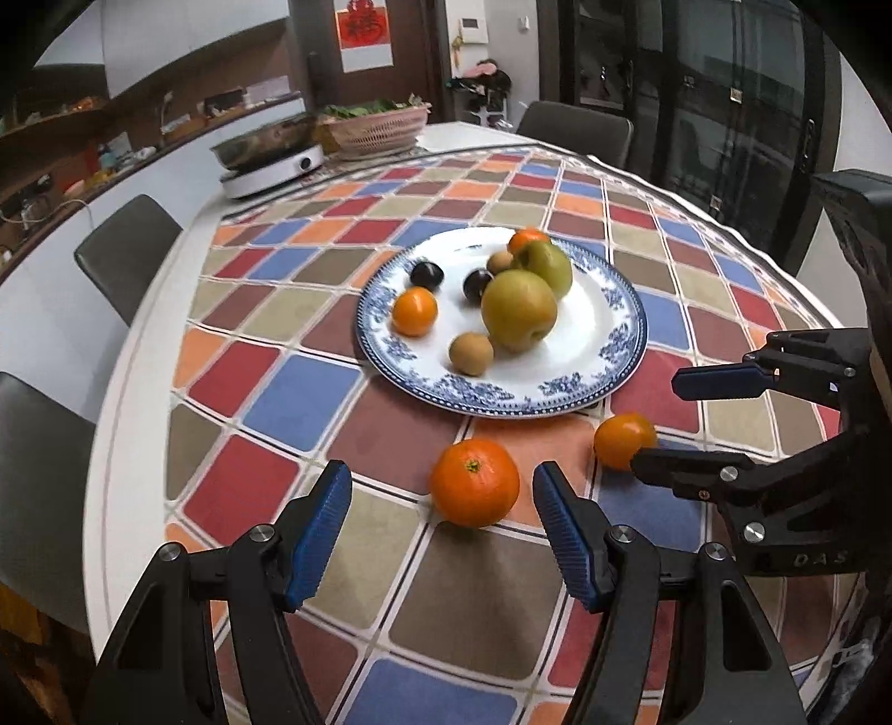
In standard image coordinates, where y grows downward, which of the large bright orange at (475,479) or the green apple at (546,260) has the smaller y value? The green apple.
Looking from the bottom of the picture upward, is the green apple at (546,260) seen earlier than the large bright orange at (475,479)? No.
